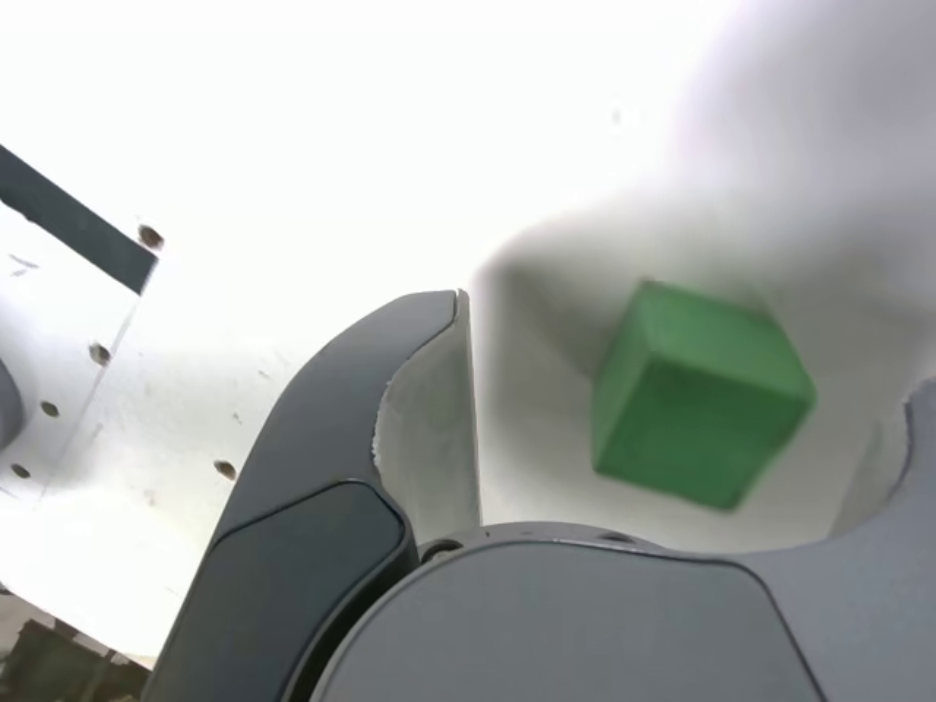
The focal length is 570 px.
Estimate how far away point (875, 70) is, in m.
0.123
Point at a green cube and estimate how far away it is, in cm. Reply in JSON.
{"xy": [701, 397], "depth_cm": 12.9}
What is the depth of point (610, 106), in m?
0.138
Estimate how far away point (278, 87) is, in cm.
15.2
